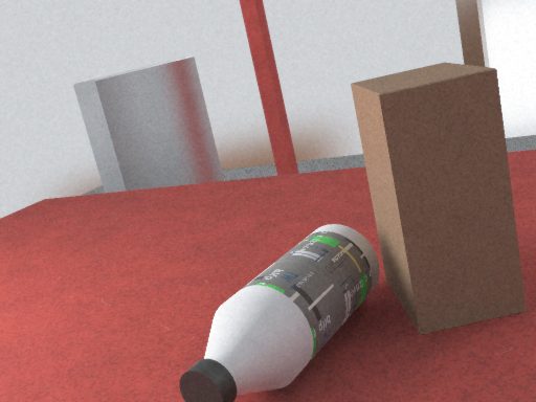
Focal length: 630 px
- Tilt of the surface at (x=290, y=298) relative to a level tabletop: 43°
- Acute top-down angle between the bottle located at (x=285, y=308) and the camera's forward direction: 35°
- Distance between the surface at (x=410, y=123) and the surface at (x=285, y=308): 135 mm
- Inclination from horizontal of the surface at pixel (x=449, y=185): 90°
